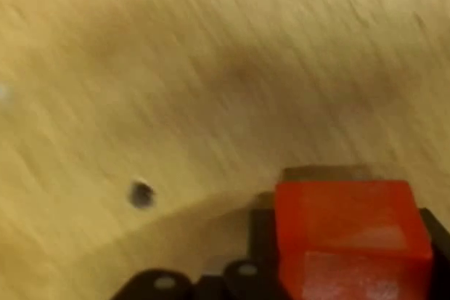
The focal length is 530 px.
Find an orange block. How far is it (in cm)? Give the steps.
Pixel: (355, 261)
Endpoints: (279, 255), (432, 255)
Size in pixels = 432 − 279 = 153 px
Actual size ≈ 4.0 cm
Depth = focal length × actual size ÷ size in pixels = 530 × 4.0 ÷ 153 = 13.9 cm
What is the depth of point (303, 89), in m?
0.179
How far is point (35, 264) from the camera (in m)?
0.206
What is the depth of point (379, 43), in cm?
17.2
